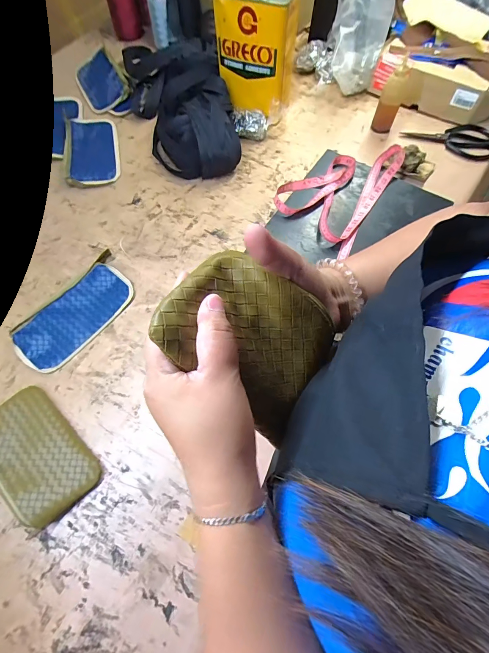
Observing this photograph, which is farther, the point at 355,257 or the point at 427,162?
the point at 427,162

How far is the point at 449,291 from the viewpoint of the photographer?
0.700ft

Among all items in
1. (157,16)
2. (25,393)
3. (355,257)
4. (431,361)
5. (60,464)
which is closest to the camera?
(431,361)

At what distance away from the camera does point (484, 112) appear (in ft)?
2.402

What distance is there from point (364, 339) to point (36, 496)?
50.0 centimetres

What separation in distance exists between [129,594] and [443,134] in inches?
42.72

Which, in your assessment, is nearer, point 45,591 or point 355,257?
point 355,257

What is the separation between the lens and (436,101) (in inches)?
28.92

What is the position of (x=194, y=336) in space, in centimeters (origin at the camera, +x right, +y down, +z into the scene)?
(-3.3, 0.7, 20.3)

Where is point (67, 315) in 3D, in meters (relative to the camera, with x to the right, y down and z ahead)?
(-0.330, -0.020, 0.572)

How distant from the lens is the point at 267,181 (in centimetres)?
69.7

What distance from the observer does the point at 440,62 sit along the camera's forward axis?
0.722m

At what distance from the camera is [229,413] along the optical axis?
0.189 meters

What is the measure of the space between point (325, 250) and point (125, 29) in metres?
0.928

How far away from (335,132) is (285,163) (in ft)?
0.538

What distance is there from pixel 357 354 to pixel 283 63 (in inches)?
28.34

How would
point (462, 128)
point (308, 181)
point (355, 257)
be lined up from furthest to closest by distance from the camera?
point (462, 128) > point (308, 181) > point (355, 257)

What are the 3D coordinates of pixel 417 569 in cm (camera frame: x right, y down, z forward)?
(7.0, 9.9, 12.5)

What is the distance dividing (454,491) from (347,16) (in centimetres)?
95.8

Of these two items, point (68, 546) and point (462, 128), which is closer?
point (68, 546)

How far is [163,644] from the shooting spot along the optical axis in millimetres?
403

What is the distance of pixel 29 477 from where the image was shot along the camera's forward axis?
0.453 m

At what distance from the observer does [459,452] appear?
0.499 ft
